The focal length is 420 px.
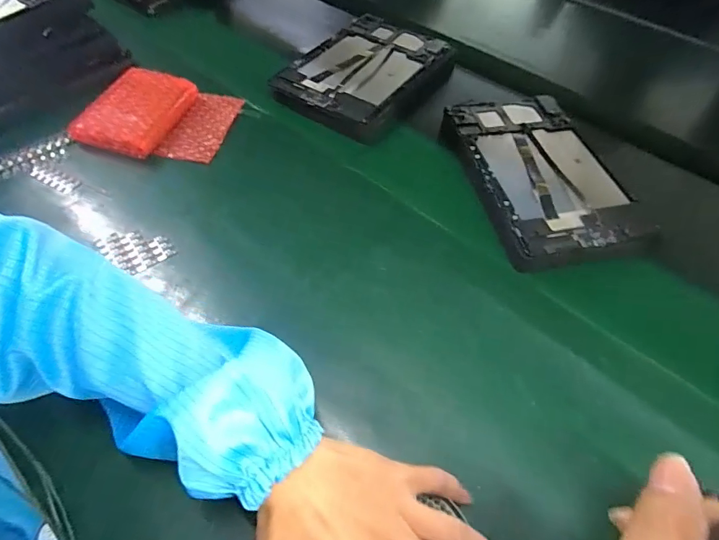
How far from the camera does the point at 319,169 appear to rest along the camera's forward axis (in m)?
0.497

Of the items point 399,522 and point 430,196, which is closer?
point 399,522

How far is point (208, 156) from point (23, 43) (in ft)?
0.877

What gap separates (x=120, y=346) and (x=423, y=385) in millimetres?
221

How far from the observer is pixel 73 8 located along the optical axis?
0.517 m

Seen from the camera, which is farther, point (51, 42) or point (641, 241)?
point (51, 42)

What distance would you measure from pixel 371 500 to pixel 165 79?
0.509 m

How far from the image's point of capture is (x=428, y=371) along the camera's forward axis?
0.348 metres

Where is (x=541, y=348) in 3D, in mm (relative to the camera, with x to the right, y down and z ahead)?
(157, 68, 360)

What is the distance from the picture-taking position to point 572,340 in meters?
0.364

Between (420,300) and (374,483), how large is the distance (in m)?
0.173

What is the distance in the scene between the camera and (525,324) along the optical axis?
374mm

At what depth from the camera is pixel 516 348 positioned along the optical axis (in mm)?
359

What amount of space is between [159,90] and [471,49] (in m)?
0.459

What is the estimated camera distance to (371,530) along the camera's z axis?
0.774 feet

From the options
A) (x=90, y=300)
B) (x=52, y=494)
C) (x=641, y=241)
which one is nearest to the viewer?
(x=90, y=300)

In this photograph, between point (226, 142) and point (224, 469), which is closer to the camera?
point (224, 469)

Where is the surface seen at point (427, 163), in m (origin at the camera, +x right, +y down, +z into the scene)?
(0.079, -0.123, 0.485)

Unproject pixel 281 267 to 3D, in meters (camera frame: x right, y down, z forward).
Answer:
(-0.109, -0.004, 0.582)

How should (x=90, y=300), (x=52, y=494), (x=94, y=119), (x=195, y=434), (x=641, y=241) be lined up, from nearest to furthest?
(x=195, y=434) → (x=90, y=300) → (x=52, y=494) → (x=641, y=241) → (x=94, y=119)

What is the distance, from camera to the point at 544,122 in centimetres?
50.7

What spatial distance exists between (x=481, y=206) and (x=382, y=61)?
26.2cm

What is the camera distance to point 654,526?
0.491 feet
